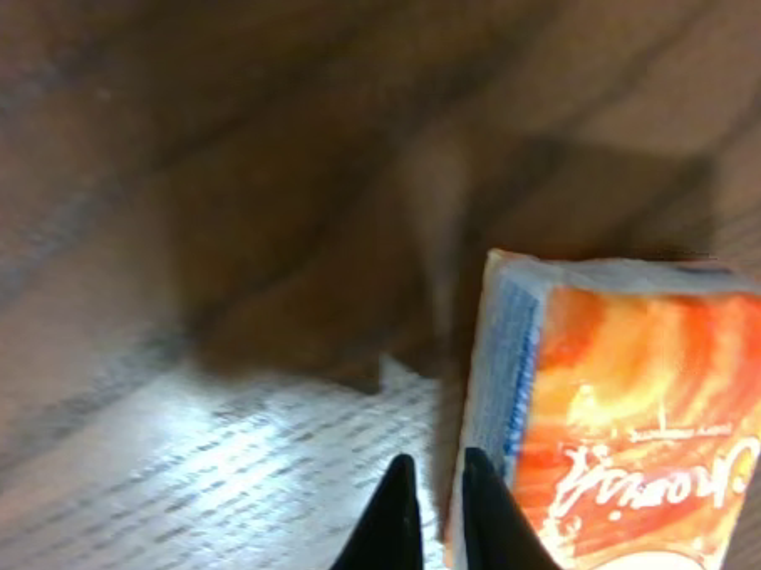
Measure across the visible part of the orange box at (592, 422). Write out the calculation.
Real size ≈ 5.8 cm
Endpoints: (468, 404), (760, 448)
Size in the image = √((760 - 468)² + (448 - 404)²) = 295 px
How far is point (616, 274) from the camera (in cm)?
10.1
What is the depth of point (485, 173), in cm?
10.1
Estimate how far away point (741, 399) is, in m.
0.100
